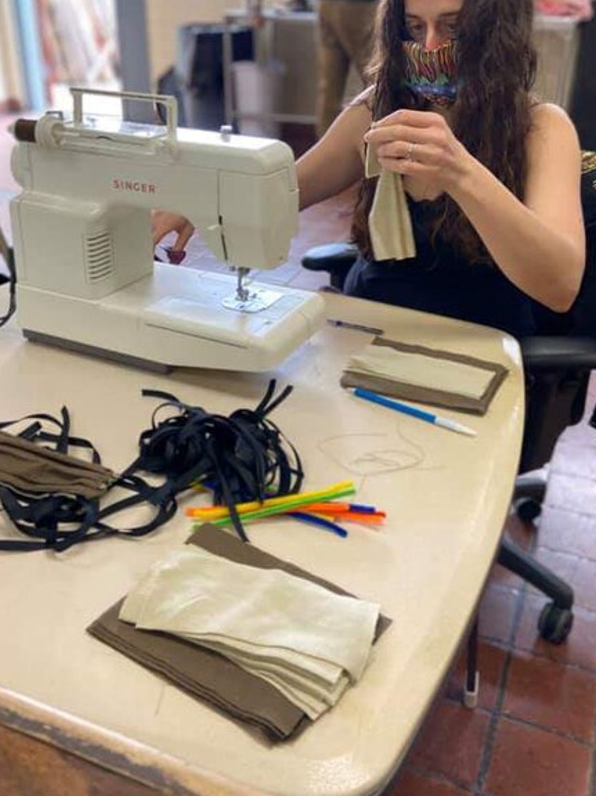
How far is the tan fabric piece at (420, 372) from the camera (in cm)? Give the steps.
Opposite edges: (352, 357), (490, 385)
Real size ~ 18.6 cm
Size in pixels = sqrt((490 - 352)**2 + (385 - 357)**2) = 141 px
Focal length ~ 810 px
Distance from the camera = focal length * real size / size in pixels = 810 * 18.6 / 141 = 106.9 cm
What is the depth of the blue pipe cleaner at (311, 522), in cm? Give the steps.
Opposite edges: (283, 514), (346, 536)
Real size ~ 6.8 cm
Size in pixels = sqrt((346 - 283)**2 + (536 - 514)**2) = 67 px
Distance from the camera = focal length * real size / size in pixels = 810 * 6.8 / 67 = 82.2 cm
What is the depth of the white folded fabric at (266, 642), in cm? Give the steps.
Opposite edges: (155, 563), (363, 672)
Real size ~ 19.2 cm
Size in pixels = sqrt((363 - 155)**2 + (672 - 563)**2) = 235 px
Distance from the camera = focal length * real size / size in pixels = 810 * 19.2 / 235 = 66.2 cm
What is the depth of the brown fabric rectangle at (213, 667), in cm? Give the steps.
Opposite edges: (102, 614), (309, 723)
Real size ~ 18.0 cm
Size in pixels = sqrt((309 - 102)**2 + (723 - 614)**2) = 234 px
Distance from the camera = focal length * real size / size in pixels = 810 * 18.0 / 234 = 62.3 cm
